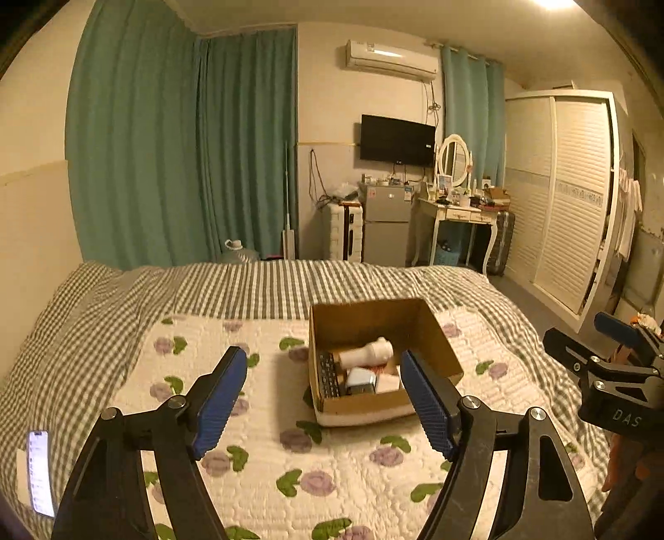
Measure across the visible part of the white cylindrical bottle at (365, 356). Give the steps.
True size: about 9.8 cm
Edge pixels: (340, 366), (392, 346)
Apparent size = sqrt((392 - 340)^2 + (366 - 346)^2) = 56 px
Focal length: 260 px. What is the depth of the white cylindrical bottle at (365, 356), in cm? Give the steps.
Distance from the camera = focal length * true size / apparent size = 260 * 9.8 / 56 = 45.5 cm
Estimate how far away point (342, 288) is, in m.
0.654
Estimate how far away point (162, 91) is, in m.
1.022
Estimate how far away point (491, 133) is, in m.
1.918
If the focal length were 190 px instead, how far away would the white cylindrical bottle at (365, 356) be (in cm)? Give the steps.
Distance from the camera = focal length * true size / apparent size = 190 * 9.8 / 56 = 33.3 cm
